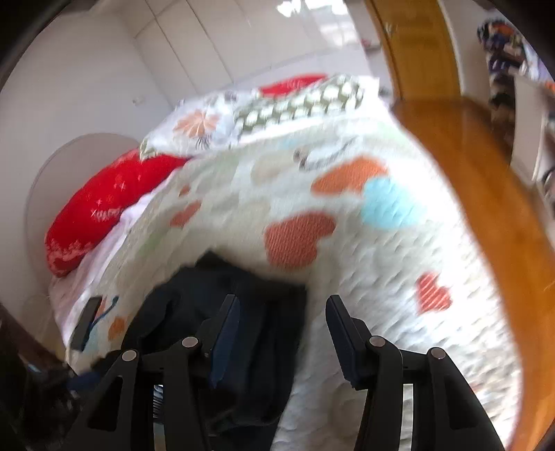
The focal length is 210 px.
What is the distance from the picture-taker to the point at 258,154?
48.6 centimetres

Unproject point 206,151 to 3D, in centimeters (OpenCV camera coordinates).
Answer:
(-25.8, -33.8, 68.1)

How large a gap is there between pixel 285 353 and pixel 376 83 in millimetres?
1303

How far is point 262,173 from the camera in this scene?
41.8 cm

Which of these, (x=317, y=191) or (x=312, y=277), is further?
(x=317, y=191)

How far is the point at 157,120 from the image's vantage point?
179.5 centimetres

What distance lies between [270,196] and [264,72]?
2.004 m

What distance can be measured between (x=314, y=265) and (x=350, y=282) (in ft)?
0.144

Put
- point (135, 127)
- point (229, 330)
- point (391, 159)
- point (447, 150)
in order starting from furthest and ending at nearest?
point (135, 127)
point (447, 150)
point (391, 159)
point (229, 330)

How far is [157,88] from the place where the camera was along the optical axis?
5.510 feet

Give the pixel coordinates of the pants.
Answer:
(194, 305)

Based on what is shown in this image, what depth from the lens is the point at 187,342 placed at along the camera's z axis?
71 mm

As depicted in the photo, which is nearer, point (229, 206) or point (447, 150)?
point (229, 206)

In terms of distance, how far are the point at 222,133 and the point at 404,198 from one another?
26.95 inches

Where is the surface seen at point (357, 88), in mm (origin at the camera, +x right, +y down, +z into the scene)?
(225, -451, 459)

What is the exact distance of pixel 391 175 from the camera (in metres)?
0.259

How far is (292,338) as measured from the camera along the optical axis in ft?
0.577

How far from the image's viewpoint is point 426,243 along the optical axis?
0.190 metres
